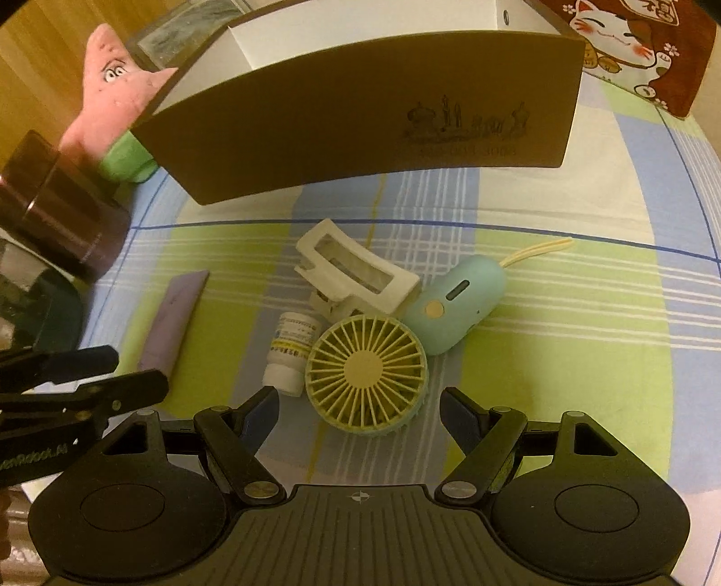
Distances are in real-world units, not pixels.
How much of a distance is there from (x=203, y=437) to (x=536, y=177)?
0.882 ft

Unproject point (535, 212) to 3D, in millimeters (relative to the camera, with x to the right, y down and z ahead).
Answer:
(127, -72, 213)

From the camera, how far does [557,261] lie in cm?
19.6

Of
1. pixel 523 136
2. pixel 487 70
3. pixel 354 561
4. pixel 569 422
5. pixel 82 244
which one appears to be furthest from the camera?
pixel 82 244

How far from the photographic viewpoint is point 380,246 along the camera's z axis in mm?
235

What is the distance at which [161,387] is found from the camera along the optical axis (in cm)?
15.6

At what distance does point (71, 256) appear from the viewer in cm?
27.9

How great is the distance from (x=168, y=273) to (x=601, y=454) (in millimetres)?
339

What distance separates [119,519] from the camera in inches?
1.56

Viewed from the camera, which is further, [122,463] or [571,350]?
[571,350]

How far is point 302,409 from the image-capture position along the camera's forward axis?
201 mm

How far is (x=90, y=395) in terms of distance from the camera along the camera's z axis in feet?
0.36

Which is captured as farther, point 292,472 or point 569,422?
point 292,472

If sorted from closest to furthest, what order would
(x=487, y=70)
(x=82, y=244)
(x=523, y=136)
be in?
(x=487, y=70), (x=523, y=136), (x=82, y=244)

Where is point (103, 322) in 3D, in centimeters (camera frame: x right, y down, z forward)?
(-27.8, 1.1, 29.0)

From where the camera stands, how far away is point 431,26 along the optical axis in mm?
296

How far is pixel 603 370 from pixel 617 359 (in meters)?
0.01

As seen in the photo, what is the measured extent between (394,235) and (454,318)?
8.9 cm

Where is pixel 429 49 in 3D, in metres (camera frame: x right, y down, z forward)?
(0.040, -0.152, 0.148)

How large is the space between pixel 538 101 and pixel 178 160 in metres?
0.29

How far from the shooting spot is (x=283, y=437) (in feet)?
0.64

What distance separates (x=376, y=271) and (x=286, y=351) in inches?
2.78

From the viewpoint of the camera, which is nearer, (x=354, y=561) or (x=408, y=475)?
(x=354, y=561)
